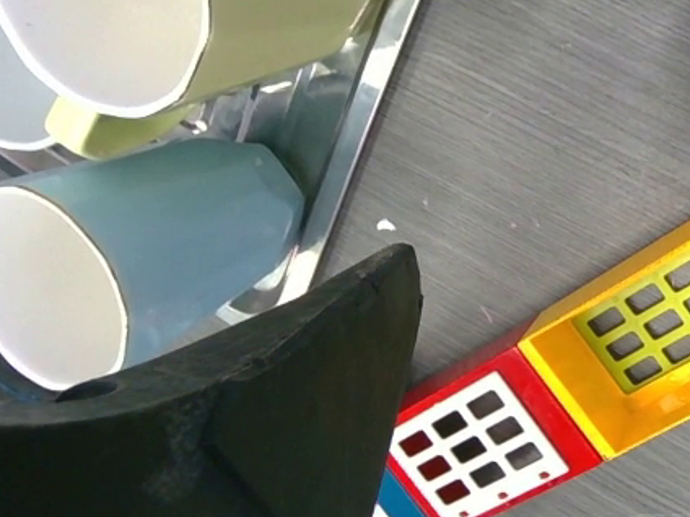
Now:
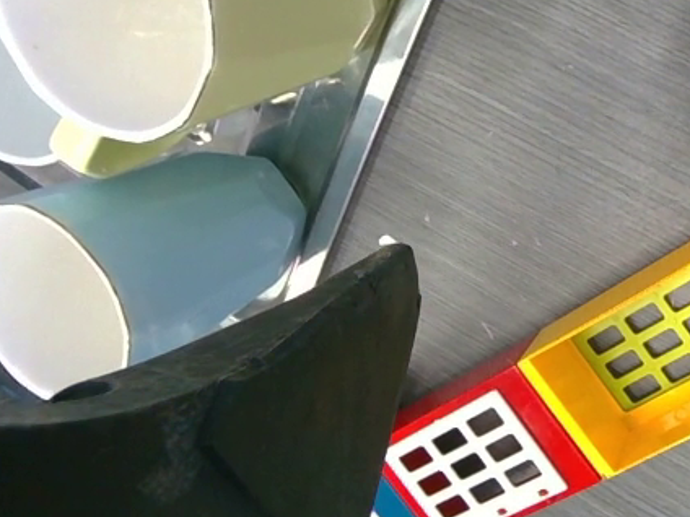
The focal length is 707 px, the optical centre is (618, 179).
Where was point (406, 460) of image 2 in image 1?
[405, 445]
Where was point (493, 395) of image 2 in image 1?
[494, 377]
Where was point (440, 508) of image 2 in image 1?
[440, 493]
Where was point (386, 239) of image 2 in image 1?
[384, 224]
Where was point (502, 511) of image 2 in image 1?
[502, 495]
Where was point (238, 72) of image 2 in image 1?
[234, 45]
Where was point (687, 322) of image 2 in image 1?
[688, 302]
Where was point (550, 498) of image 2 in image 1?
[551, 481]
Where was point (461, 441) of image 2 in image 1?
[461, 424]
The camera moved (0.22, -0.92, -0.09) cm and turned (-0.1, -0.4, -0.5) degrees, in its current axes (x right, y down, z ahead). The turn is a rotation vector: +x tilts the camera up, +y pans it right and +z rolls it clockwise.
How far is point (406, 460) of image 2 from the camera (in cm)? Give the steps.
Match in image 1: (405, 445)
Lens distortion: small
With the camera's turn undone = (405, 445) rotated by (0.1, 0.4, 0.5) degrees = (408, 441)
Shift in y = 441 - 460 = -19 px
Pixels from centre = 441 - 179 = 262 px
Depth = (focal length * move down - pixels from centre * move ahead) / shift = (707 * (-0.92) - 262 * (-0.09)) / (-19) = (-650.44 - (-23.58)) / (-19) = -626.86 / (-19) = 33.0 cm
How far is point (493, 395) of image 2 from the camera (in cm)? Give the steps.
Match in image 1: (494, 377)
Lens distortion: small
With the camera's turn undone = (494, 377) rotated by (0.1, 0.4, 0.5) degrees = (497, 374)
Shift in y = 374 - 395 = -21 px
Pixels from centre = 374 - 179 = 195 px
Depth = (focal length * move down - pixels from centre * move ahead) / shift = (707 * (-0.92) - 195 * (-0.09)) / (-21) = (-650.44 - (-17.55)) / (-21) = -632.89 / (-21) = 30.1 cm
